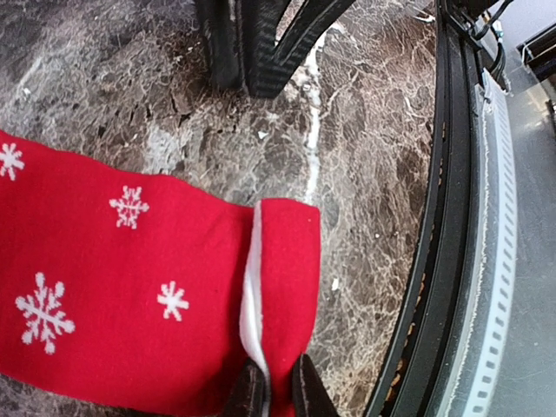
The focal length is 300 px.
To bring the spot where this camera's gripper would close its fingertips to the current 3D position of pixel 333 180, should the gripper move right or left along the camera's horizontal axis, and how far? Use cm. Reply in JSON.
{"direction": "right", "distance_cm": 2.6}

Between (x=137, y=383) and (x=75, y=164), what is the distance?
0.076 m

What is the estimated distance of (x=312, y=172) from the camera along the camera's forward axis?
13.1 cm

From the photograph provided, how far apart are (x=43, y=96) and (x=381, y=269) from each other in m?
0.169

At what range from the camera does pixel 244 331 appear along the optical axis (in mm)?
87

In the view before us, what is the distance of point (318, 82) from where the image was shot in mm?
148

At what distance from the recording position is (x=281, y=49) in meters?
0.099

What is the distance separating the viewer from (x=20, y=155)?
7.9 cm

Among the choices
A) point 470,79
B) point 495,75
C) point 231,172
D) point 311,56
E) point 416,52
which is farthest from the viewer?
point 495,75

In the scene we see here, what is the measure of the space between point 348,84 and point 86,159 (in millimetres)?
139

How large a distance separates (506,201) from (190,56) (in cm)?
26.0

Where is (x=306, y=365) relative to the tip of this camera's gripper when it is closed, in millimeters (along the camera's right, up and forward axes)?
(8, 7, -13)

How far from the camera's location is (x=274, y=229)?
9.4 cm

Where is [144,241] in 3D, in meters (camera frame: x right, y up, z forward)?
(-0.040, -0.010, 0.090)

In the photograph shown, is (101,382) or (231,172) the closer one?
(101,382)

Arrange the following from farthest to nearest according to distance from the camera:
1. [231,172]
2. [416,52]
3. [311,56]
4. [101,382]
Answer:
1. [416,52]
2. [311,56]
3. [231,172]
4. [101,382]

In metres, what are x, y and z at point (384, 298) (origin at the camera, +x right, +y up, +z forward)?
(0.054, -0.042, 0.130)

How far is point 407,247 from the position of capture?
0.472ft

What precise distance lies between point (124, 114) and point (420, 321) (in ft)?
0.562

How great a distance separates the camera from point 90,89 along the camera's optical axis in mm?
101

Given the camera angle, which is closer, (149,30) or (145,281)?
(145,281)

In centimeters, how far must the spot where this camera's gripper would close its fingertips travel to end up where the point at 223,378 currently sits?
1.8

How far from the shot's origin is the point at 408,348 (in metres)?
0.131

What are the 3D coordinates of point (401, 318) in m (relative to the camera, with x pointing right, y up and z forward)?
(0.065, -0.054, 0.132)

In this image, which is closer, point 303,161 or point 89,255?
point 89,255

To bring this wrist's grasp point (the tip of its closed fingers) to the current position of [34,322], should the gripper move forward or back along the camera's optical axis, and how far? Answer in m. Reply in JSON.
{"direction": "back", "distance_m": 0.023}

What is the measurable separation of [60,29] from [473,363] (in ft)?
0.977
